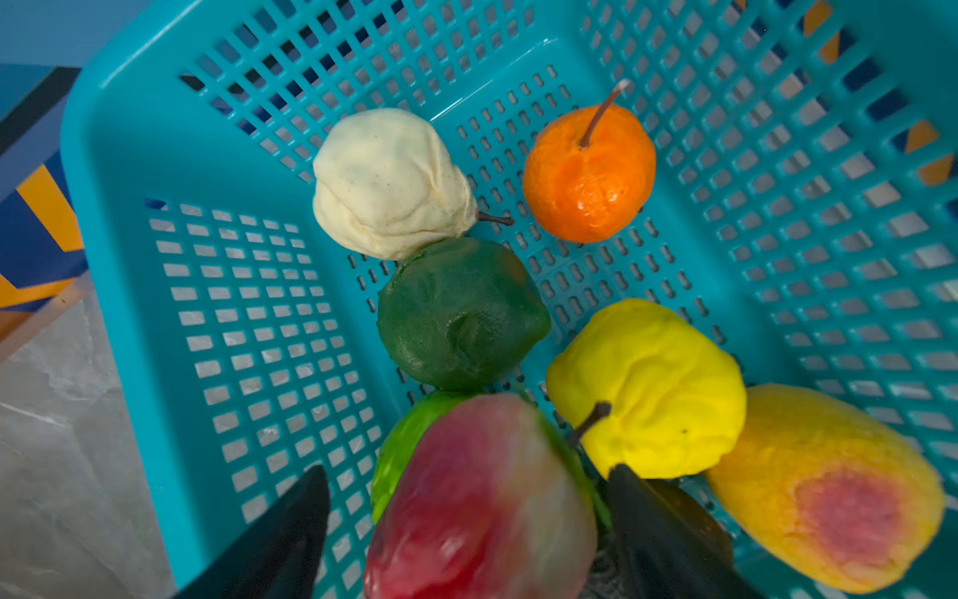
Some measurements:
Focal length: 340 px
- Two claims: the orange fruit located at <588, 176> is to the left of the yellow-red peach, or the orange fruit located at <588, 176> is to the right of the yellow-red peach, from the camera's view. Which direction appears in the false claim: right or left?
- Right
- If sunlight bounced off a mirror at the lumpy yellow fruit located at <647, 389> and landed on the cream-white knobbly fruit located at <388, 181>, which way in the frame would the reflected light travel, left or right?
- Left
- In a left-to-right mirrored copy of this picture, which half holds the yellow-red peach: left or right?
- Left
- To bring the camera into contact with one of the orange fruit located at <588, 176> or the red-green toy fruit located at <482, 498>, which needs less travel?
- The red-green toy fruit
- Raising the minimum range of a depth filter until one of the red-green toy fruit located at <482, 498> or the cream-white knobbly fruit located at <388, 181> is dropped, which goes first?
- The red-green toy fruit
